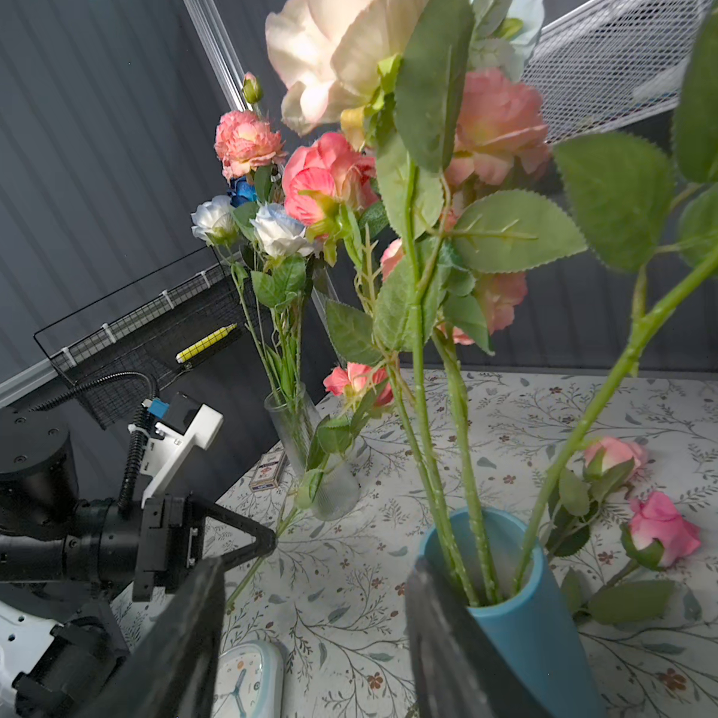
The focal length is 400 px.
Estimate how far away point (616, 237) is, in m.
0.129
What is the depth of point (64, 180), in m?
0.707
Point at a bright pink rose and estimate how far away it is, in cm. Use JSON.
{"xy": [248, 143], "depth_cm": 48.3}
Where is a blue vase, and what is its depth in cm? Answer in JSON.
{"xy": [531, 629], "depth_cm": 20.6}
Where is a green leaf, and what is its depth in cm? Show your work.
Position in the image: (618, 173)
Endpoints: (605, 133), (645, 263)
Size in the image = √((645 - 605)² + (263 - 133)²) = 136 px
Actual size ≈ 4.2 cm
Depth = focal length · actual size / size in the image = 400 · 4.2 / 136 = 12.4 cm
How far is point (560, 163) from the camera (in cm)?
12.3
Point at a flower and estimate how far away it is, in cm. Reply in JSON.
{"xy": [327, 40], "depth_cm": 16.3}
